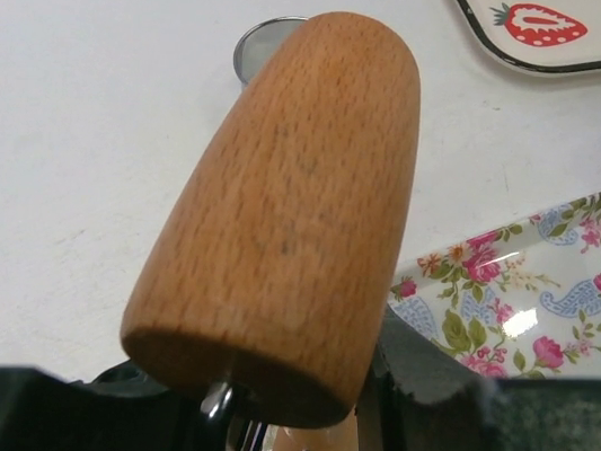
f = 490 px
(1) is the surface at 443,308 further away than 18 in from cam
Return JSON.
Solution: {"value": false}
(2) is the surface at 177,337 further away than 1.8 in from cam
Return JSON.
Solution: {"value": true}
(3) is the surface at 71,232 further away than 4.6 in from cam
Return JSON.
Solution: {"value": true}
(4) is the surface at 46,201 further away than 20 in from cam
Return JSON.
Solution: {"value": false}
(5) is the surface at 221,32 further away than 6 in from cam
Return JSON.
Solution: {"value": true}
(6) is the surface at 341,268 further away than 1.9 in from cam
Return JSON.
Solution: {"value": true}
